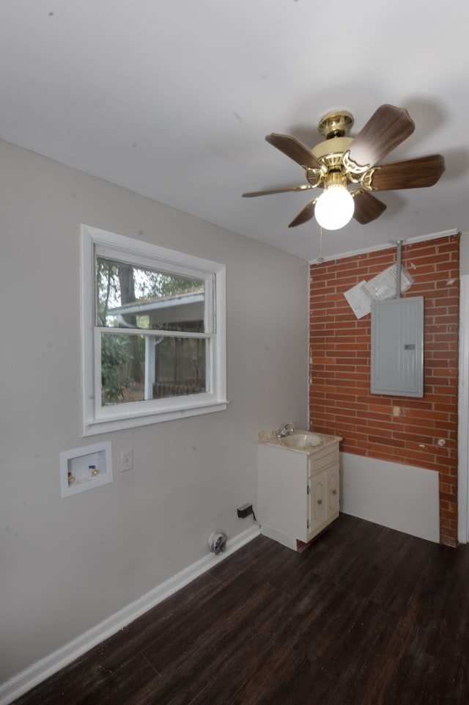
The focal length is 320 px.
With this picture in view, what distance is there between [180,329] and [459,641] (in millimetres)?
2454

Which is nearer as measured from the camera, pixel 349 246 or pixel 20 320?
pixel 20 320

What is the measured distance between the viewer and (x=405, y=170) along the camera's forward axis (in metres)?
1.33

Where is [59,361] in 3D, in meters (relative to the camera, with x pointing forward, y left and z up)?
(1.66, 0.89, -0.04)

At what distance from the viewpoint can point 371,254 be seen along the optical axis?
301cm

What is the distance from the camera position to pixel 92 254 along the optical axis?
1.80m

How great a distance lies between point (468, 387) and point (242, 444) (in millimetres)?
1864

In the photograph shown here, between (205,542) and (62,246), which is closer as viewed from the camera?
(62,246)

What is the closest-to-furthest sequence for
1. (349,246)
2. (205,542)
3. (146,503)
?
(146,503) → (205,542) → (349,246)

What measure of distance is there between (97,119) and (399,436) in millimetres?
3071

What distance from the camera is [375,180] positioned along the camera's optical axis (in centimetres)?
141

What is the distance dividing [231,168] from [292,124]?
410 millimetres

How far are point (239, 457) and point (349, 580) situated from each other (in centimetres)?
113

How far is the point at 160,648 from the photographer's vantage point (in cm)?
175

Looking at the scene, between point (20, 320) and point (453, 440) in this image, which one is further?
point (453, 440)

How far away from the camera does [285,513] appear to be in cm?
265

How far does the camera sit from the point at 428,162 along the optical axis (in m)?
1.27

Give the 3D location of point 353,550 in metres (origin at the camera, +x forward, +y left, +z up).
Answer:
(2.58, -0.95, -1.58)

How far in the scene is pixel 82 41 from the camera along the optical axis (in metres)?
1.00

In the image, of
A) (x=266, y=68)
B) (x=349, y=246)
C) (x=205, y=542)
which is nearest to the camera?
(x=266, y=68)

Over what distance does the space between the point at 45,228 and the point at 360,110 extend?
1.52m

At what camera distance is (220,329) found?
8.22 feet

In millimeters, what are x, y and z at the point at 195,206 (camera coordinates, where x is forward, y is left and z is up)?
(2160, 262, 973)
